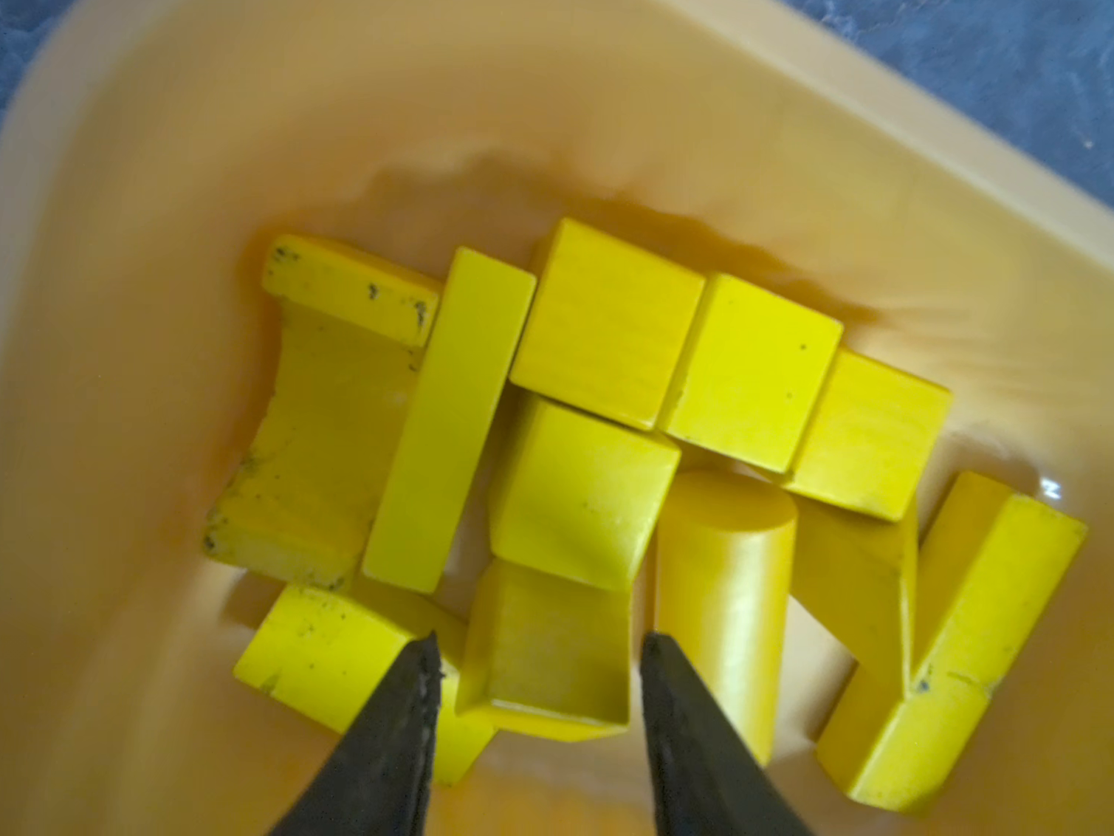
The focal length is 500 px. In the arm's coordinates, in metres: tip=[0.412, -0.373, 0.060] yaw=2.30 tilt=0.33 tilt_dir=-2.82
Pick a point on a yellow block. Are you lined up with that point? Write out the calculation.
Yellow block: pixel (544, 656)
Going straight down, the gripper lands at: (530, 668)
Offset right in the image ~ 0.003 m
Offset up in the image ~ 0.002 m
Image right, in the arm's axes = (cos(yaw), sin(yaw)) = (cos(2.30), sin(2.30)) = (-0.666, 0.746)
Image up, in the arm's axes = (-sin(yaw), cos(yaw)) = (-0.746, -0.666)
Move = offset right * image right + offset up * image up = 0.003 * (-0.666, 0.746) + 0.002 * (-0.746, -0.666) = (-0.003, 0.001) m
New position = tip + move = (0.412, -0.373) + (-0.003, 0.001) = (0.409, -0.372) m
Length of the move = sqrt((-0.003)**2 + 0.001**2) = 0.003 m
Lined up (within 0.02 m)? 0.003 < 0.02, so yes
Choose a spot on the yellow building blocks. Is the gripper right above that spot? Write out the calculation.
Yellow building blocks: pixel (605, 325)
Going straight down, the gripper lands at: (530, 668)
Offset right in the image ~ 0.015 m
Offset up in the image ~ 0.060 m
Image right, in the arm's axes = (cos(yaw), sin(yaw)) = (cos(2.30), sin(2.30)) = (-0.666, 0.746)
Image up, in the arm's axes = (-sin(yaw), cos(yaw)) = (-0.746, -0.666)
Move = offset right * image right + offset up * image up = 0.015 * (-0.666, 0.746) + 0.060 * (-0.746, -0.666) = (-0.055, -0.029) m
New position = tip + move = (0.412, -0.373) + (-0.055, -0.029) = (0.357, -0.402) m
Length of the move = sqrt((-0.055)**2 + (-0.029)**2) = 0.062 m
Lined up (within 0.02 m)? 0.062 >= 0.02, so no
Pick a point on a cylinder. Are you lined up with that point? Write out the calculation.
Cylinder: pixel (723, 578)
Going straight down, the gripper lands at: (530, 668)
Offset right in the image ~ 0.042 m
Offset up in the image ~ 0.011 m
Image right, in the arm's axes = (cos(yaw), sin(yaw)) = (cos(2.30), sin(2.30)) = (-0.666, 0.746)
Image up, in the arm's axes = (-sin(yaw), cos(yaw)) = (-0.746, -0.666)
Move = offset right * image right + offset up * image up = 0.042 * (-0.666, 0.746) + 0.011 * (-0.746, -0.666) = (-0.036, 0.024) m
New position = tip + move = (0.412, -0.373) + (-0.036, 0.024) = (0.376, -0.349) m
Length of the move = sqrt((-0.036)**2 + 0.024**2) = 0.043 m
Lined up (within 0.02 m)? 0.043 >= 0.02, so no
